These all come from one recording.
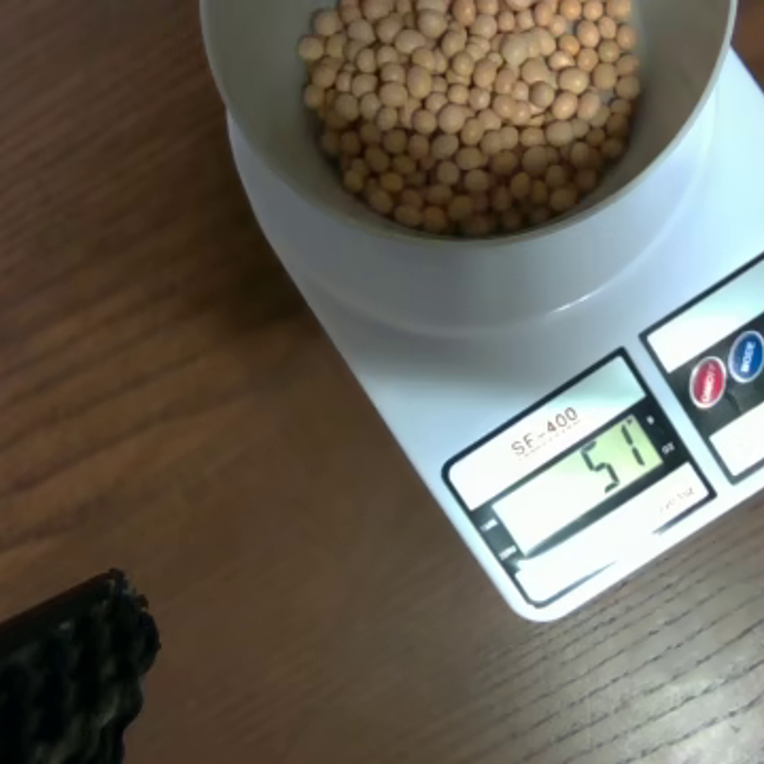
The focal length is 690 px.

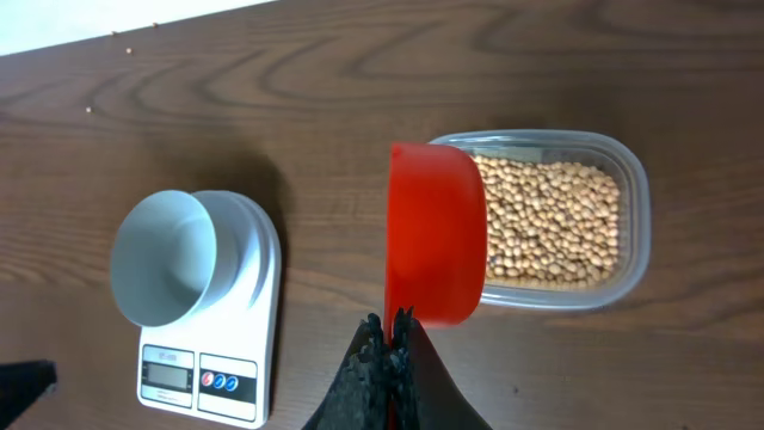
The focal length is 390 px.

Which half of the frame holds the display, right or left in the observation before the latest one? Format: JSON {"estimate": "right"}
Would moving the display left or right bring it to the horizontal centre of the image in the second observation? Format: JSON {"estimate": "right"}
